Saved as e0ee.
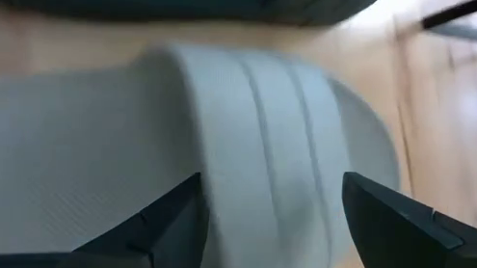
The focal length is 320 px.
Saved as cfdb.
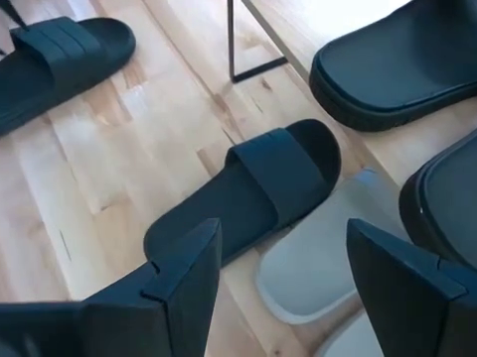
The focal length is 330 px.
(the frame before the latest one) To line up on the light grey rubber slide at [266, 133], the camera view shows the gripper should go up.
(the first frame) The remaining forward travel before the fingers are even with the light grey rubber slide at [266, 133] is 1.1 cm.
